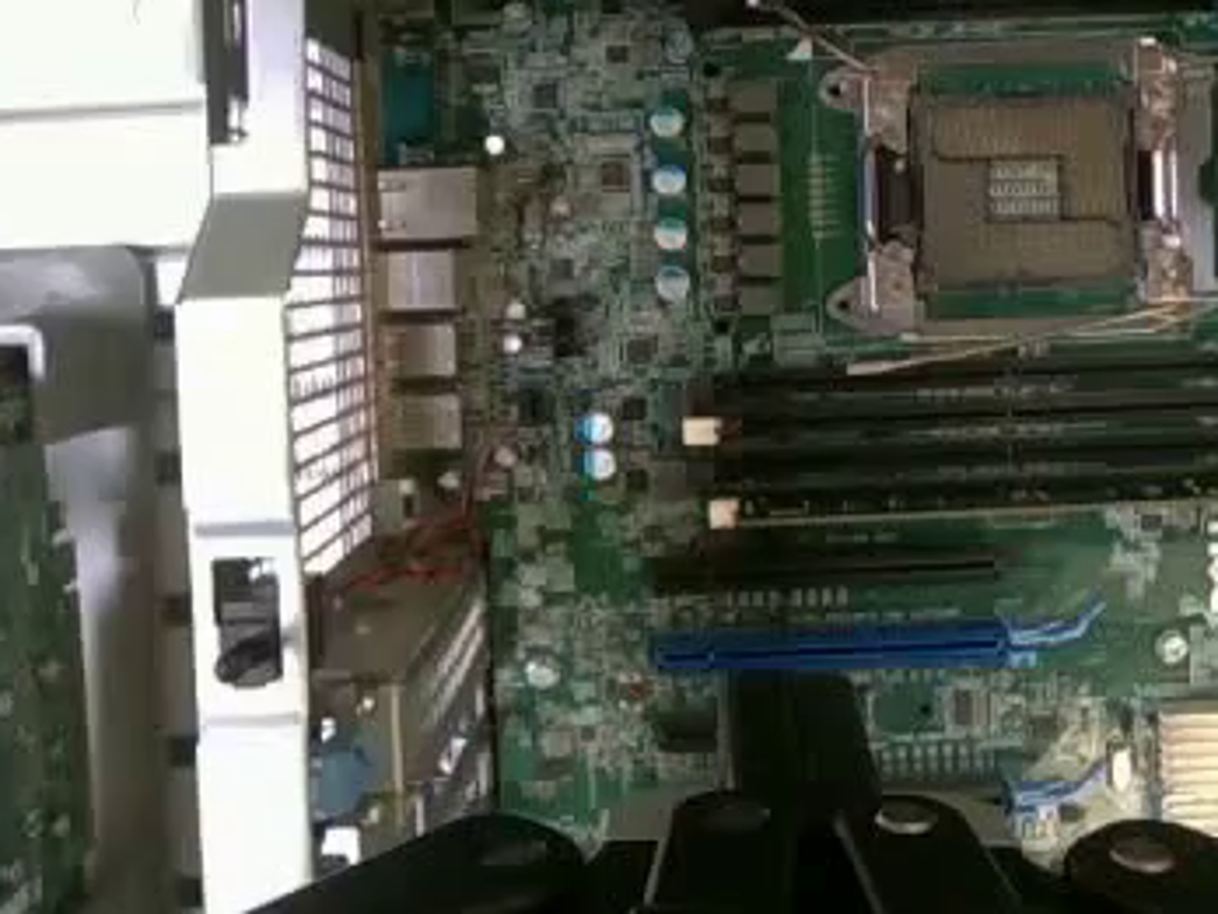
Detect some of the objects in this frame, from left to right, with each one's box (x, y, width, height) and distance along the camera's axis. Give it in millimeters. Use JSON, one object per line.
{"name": "black RAM slot", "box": [648, 532, 353, 63], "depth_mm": 354}
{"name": "blue PCIe slot", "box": [651, 606, 451, 70], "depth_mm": 352}
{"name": "blue plastic part", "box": [1004, 763, 102, 53], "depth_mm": 357}

